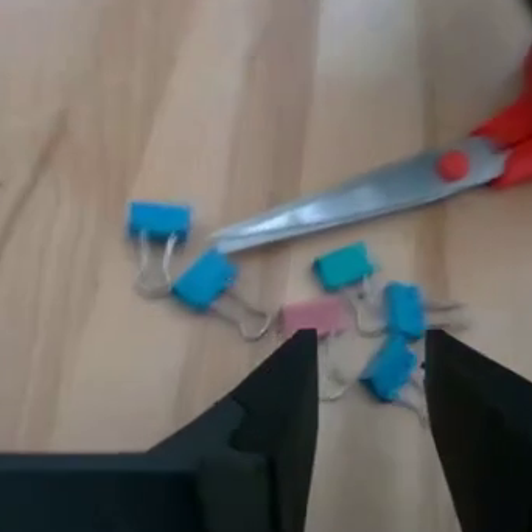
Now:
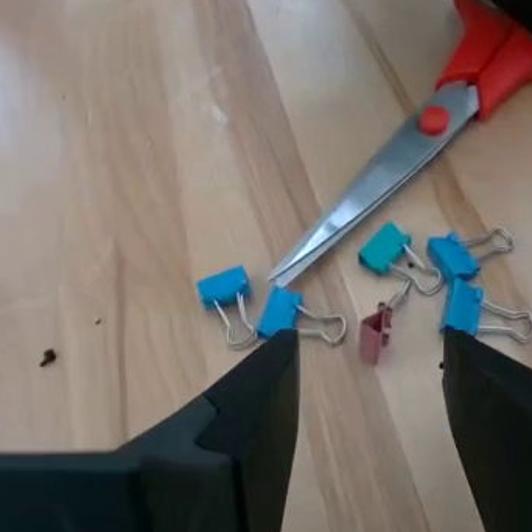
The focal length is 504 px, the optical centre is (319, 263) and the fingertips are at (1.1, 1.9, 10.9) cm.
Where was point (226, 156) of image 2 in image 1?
[231, 85]
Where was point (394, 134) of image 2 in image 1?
[405, 159]
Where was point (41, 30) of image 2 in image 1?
out of view
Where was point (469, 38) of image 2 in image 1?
[520, 105]
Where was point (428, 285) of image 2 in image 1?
[368, 326]
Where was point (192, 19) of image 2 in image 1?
out of view
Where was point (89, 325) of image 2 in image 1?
out of view
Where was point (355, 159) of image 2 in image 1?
[357, 161]
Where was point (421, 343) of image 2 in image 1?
[333, 382]
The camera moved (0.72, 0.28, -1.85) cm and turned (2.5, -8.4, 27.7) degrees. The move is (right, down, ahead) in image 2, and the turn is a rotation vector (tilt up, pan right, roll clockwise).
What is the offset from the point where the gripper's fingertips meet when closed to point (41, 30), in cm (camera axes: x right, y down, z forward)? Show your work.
In image 1: out of view, so can't triangulate
Estimated depth ≈ 25.3 cm
Right of the camera ≈ -14.1 cm
Down from the camera ≈ -11.8 cm
From the fingertips = (right, down, depth) - fingertips = (-14.1, -11.8, 25.3) - (1.1, 1.9, 10.9) = (-15.2, -13.7, 14.4) cm
Between the fingers? no
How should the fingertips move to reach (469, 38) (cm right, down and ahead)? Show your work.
In image 1: (520, 105)
Lens distortion: small
Corrected for the turn = (520, 105) rotated by (-2.5, 8.4, -27.7) degrees = (506, 24)
Disparity in x = 506 - 469 = 37 px
Pixels from centre = 506 - 319 = 187 px
Depth = (focal length × move right - pixels from centre × move ahead) / disparity = (504 × 0.72 - 187 × (-1.85)) / 37 = (362.88 - (-345.95)) / 37 = 708.83 / 37 = 19.2 cm
Right of the camera = (x - centre x) × depth / focal length = (469 - 319) × 19.2 / 504 = 5.7 cm
Down from the camera = (y - centre y) × depth / focal length = (38 - 263) × 19.2 / 504 = -8.6 cm
From the fingertips = (right, down, depth) - fingertips = (5.7, -8.6, 19.2) - (1.1, 1.9, 10.9) = (4.6, -10.5, 8.3) cm
Between the fingers? no
